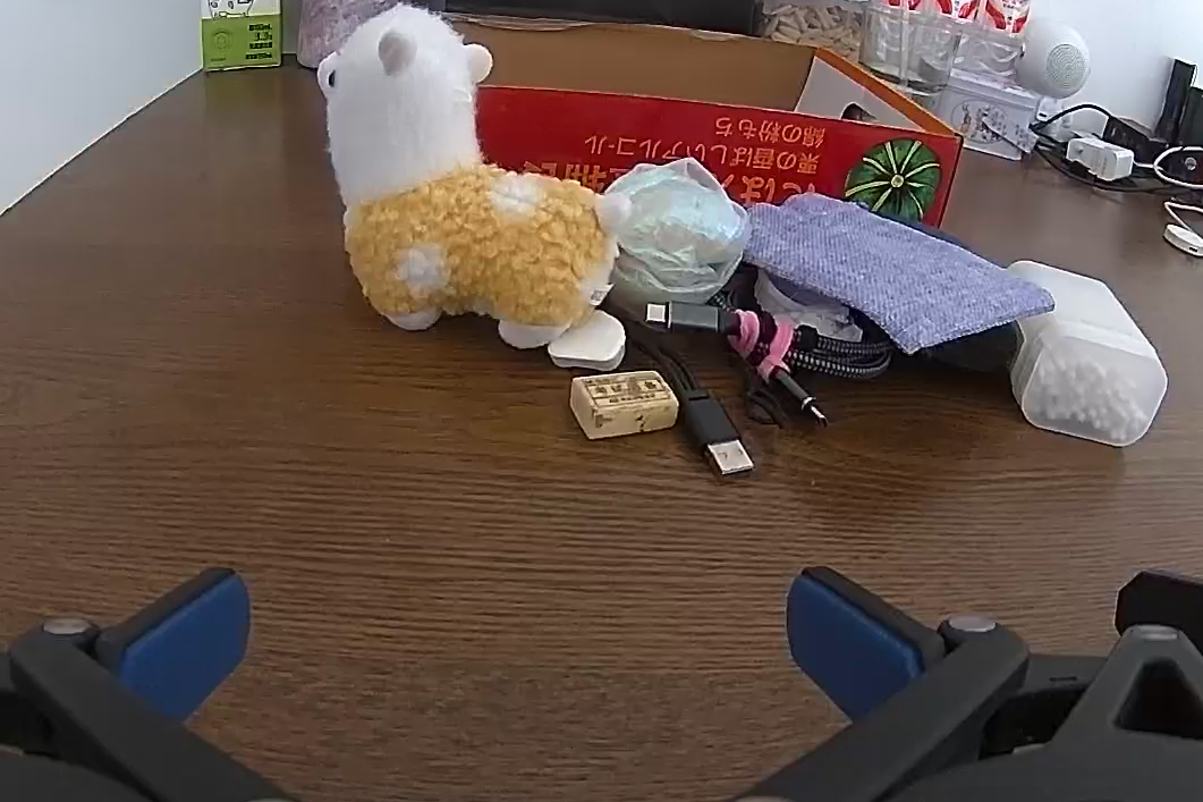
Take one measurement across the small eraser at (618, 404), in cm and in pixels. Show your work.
Real span ≈ 3.5 cm
Edge pixels: (572, 409), (676, 399)
Span in pixels = sqrt((676 - 572)^2 + (409 - 399)^2) = 104 px
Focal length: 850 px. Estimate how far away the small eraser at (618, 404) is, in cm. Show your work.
Depth = focal length * real span / span in pixels = 850 * 3.5 / 104 = 28.6 cm
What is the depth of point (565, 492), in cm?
25.3
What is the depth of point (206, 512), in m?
0.235
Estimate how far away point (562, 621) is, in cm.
21.2
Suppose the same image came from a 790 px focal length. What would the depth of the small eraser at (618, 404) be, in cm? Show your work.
Depth = focal length * real span / span in pixels = 790 * 3.5 / 104 = 26.6 cm
